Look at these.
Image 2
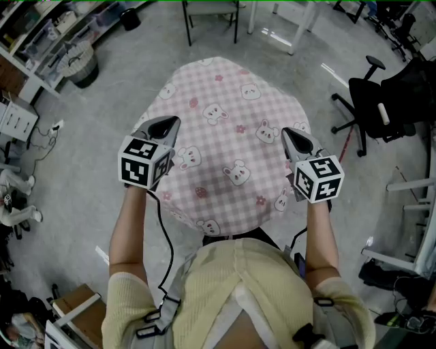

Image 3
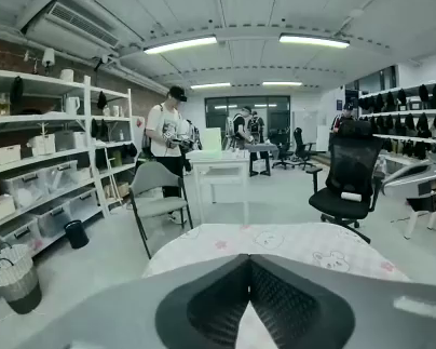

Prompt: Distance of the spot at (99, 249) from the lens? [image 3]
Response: That's 1.49 m.

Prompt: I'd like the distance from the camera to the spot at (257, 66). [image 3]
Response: The depth is 3.81 m.

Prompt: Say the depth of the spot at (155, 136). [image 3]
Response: Roughly 1.81 m from the viewpoint.

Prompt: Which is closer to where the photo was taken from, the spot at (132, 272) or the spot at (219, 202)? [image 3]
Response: The spot at (132, 272), I think.

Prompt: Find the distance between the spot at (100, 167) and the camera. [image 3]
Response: Roughly 2.36 m from the viewpoint.

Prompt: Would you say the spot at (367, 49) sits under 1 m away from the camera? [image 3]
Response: No.

